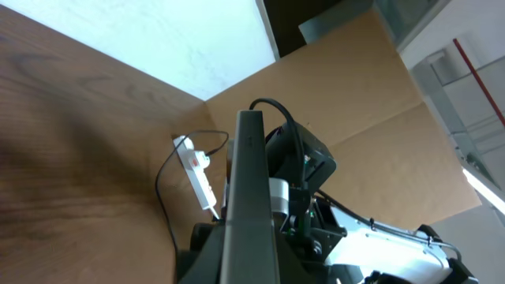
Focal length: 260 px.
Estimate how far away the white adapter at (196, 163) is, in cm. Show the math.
Real span: about 19.6 cm
Edges: (186, 139), (214, 204)
Span in pixels = sqrt((214 - 186)^2 + (204 - 139)^2) = 71 px
Depth = focal length * real span / span in pixels = 260 * 19.6 / 71 = 71.8 cm
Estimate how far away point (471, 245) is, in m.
2.24
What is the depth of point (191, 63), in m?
0.79
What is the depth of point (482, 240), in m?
2.22
